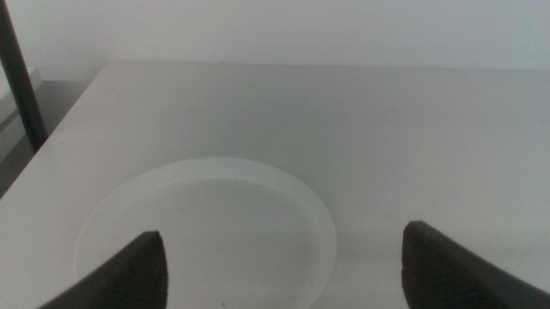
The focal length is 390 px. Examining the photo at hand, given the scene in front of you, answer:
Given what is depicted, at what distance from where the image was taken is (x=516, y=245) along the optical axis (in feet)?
1.064

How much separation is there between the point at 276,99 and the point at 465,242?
1.002ft

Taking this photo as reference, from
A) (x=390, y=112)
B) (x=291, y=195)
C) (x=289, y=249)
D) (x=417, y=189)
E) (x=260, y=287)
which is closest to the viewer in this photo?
(x=260, y=287)

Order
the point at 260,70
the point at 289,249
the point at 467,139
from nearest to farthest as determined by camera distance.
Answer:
the point at 289,249 < the point at 467,139 < the point at 260,70

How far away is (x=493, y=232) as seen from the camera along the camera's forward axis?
1.104 feet

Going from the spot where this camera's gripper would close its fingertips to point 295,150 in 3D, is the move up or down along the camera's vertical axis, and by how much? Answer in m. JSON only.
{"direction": "up", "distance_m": 0.036}

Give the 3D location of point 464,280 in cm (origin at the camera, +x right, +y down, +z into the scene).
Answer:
(4.1, 2.7, 8.5)

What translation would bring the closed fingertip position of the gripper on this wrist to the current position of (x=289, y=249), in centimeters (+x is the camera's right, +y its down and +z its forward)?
(0.8, 4.5, 19.2)

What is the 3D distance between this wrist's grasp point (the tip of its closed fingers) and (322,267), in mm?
180

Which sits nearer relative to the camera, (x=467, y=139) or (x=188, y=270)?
(x=188, y=270)

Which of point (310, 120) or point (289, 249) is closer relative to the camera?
point (289, 249)

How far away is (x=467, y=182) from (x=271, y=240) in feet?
0.712

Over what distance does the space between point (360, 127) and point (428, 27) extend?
9.47 inches

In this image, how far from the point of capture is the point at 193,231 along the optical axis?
1.058 feet

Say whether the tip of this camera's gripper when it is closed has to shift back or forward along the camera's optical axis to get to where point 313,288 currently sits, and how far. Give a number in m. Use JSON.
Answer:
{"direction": "forward", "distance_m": 0.155}

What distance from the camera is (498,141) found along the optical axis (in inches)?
18.47

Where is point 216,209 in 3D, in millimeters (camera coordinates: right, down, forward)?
(-51, 49, 346)

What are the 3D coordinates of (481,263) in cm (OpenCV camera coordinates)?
(4.8, 2.5, 9.0)

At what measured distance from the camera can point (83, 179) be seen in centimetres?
37.7

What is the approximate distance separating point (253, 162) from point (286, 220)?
7.2 centimetres

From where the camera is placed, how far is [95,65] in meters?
0.623

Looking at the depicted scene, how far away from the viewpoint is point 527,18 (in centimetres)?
59.7

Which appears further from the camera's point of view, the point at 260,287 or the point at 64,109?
the point at 64,109

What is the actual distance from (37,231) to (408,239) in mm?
310

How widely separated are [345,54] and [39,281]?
51.1cm

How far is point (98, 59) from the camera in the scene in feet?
2.027

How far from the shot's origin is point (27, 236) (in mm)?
312
